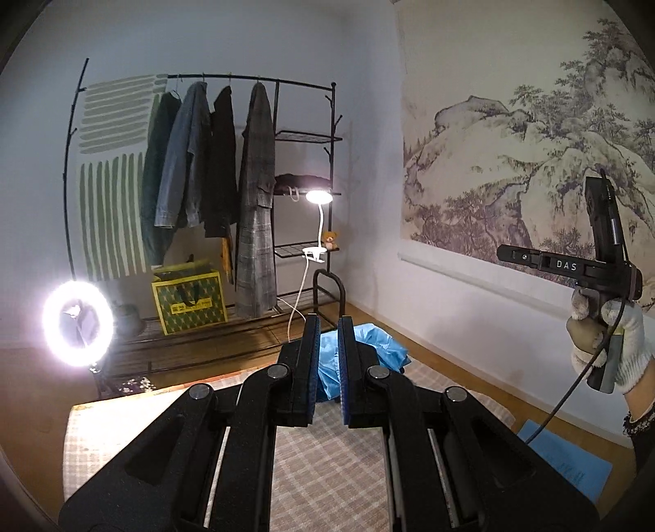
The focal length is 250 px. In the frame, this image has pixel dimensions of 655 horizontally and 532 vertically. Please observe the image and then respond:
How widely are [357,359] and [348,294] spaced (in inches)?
78.98

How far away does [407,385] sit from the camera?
0.07 meters

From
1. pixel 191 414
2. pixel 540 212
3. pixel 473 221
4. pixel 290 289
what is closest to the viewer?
pixel 191 414

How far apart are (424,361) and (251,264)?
105.9cm

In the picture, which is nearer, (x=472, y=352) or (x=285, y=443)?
(x=285, y=443)

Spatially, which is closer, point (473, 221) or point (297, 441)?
point (297, 441)

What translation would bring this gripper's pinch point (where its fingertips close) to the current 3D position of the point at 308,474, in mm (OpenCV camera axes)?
(-44, 434, 270)

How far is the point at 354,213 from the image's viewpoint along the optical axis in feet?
6.19

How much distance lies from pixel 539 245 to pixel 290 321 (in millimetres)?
1537

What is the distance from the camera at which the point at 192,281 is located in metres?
1.02

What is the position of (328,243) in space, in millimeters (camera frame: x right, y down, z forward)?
(-1, -91, 1431)

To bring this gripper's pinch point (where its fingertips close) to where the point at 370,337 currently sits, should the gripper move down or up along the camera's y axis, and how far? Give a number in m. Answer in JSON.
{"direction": "down", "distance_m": 0.215}

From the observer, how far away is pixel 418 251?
4.542ft

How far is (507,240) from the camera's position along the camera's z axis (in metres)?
0.91

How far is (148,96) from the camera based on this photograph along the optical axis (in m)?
0.73

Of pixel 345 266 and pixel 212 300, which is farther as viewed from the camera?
pixel 345 266

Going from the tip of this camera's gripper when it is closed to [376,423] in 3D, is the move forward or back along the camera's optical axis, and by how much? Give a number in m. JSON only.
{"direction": "back", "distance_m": 0.065}

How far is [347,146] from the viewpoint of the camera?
183.2 cm

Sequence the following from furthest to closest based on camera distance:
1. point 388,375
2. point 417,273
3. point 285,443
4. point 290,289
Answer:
point 290,289 → point 417,273 → point 285,443 → point 388,375

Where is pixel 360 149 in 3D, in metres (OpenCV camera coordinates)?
(0.233, -0.804, 1.723)

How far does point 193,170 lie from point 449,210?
1165 mm

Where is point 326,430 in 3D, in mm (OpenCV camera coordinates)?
(-4, 431, 534)

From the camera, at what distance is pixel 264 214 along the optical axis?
3.481 ft

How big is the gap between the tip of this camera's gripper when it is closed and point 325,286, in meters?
1.63

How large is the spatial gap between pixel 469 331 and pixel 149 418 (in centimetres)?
139.9

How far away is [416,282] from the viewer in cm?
142.8

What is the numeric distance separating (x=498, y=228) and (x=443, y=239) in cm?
32.3
